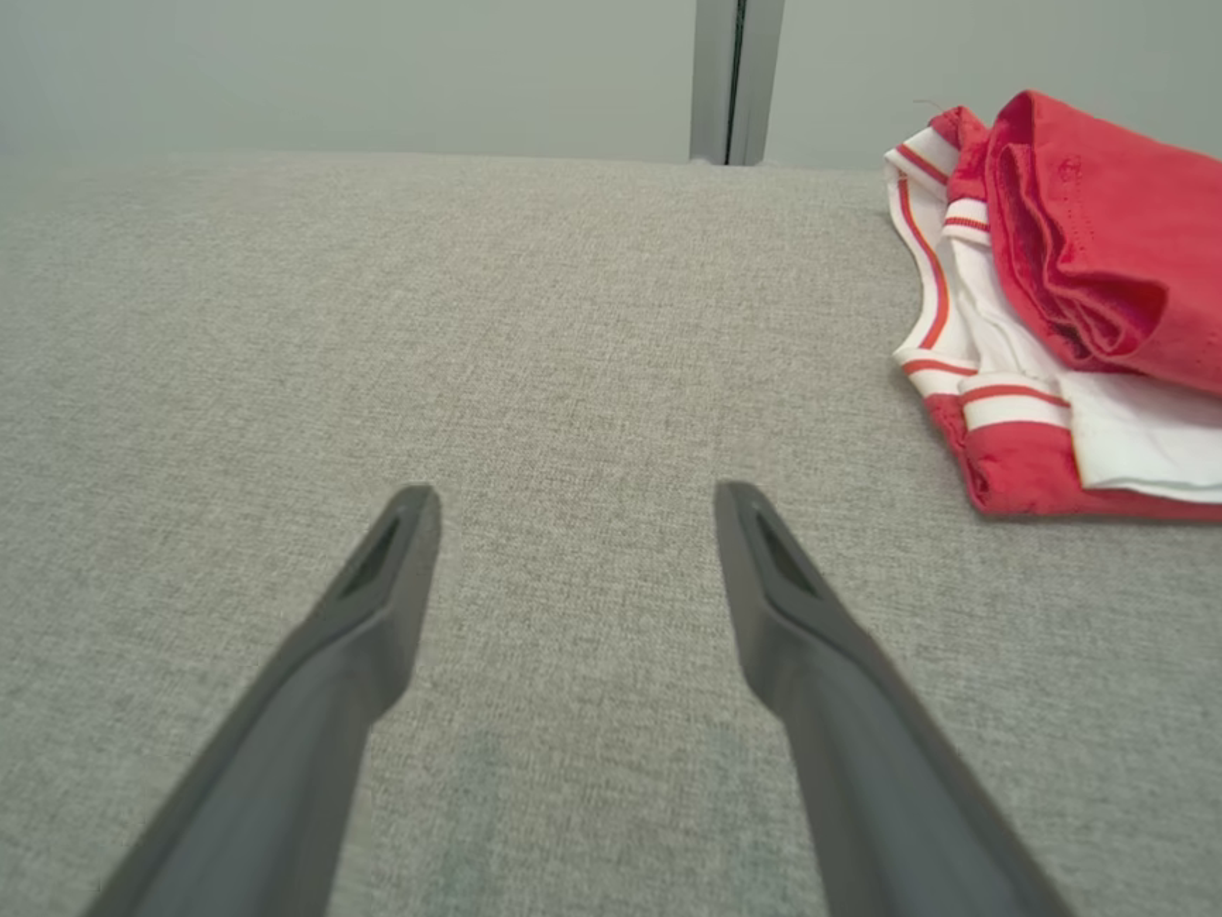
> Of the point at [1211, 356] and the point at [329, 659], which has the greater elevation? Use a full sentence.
Of the point at [1211, 356] and the point at [329, 659], the point at [329, 659] is higher.
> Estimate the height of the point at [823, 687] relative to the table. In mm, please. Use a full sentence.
Measured up from the table, the point at [823, 687] is at 68 mm.
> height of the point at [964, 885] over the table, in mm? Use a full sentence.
Relative to the table, the height of the point at [964, 885] is 74 mm.
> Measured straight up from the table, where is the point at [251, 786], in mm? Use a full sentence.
Relative to the table, the height of the point at [251, 786] is 78 mm.
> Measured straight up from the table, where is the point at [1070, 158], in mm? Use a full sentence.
Relative to the table, the height of the point at [1070, 158] is 37 mm.
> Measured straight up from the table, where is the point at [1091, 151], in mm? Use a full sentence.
The point at [1091, 151] is 37 mm above the table.
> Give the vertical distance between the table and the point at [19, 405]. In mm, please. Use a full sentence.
Measured up from the table, the point at [19, 405] is at 0 mm.
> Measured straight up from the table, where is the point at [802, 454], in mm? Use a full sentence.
Measured up from the table, the point at [802, 454] is at 0 mm.
